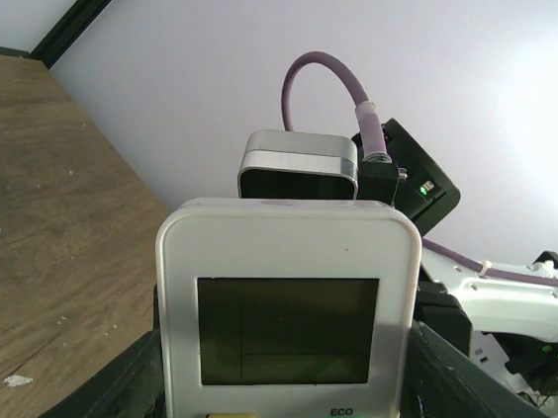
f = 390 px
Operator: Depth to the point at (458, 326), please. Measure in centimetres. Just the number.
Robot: 15.3
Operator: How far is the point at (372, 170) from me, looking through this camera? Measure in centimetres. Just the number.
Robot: 13.6
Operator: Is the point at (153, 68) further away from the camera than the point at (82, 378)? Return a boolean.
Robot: True
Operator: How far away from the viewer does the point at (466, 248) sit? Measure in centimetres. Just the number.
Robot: 72.7
